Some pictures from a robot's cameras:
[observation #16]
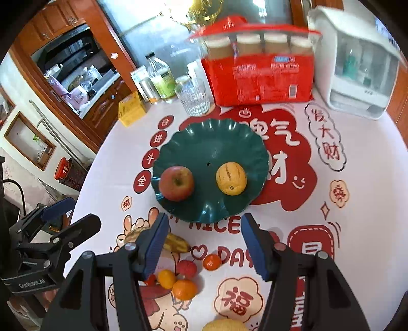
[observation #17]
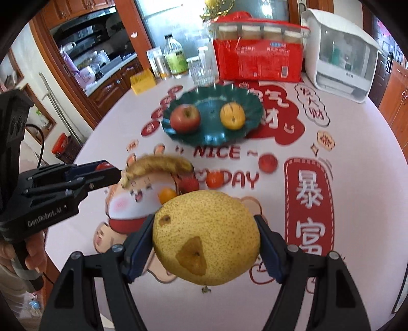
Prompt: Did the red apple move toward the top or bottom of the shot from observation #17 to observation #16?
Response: Bottom

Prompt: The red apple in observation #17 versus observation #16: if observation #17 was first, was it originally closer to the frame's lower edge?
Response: No

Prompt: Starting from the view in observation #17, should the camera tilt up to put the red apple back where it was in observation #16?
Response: Yes

